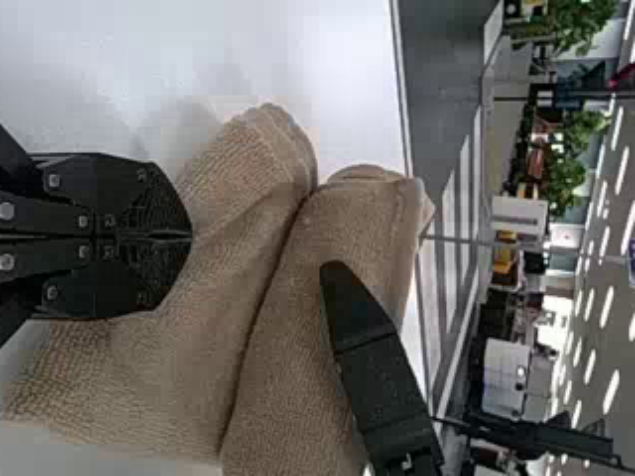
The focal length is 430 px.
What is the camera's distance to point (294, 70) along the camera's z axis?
0.284m

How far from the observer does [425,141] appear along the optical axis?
11.258 ft

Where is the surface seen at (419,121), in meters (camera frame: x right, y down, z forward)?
(0.775, -0.881, 3.235)

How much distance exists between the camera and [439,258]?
4178 mm

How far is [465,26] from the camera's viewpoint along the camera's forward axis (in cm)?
416.2

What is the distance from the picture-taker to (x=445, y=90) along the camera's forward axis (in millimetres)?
3799

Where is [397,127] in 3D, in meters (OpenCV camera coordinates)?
(0.085, -0.116, 0.451)

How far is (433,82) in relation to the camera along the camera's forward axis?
3.457 metres

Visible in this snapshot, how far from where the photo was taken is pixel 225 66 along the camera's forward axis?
233 millimetres

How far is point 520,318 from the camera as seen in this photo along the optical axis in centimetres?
819.0

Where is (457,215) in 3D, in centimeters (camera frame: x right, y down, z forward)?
(156.5, -25.5, 477.1)

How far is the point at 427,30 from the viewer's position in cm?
318.9
